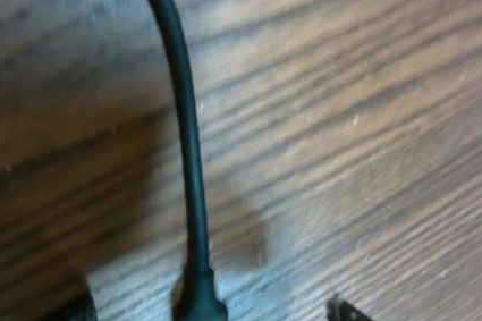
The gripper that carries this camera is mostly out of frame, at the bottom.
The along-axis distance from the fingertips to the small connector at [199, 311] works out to 0.6 centimeters.
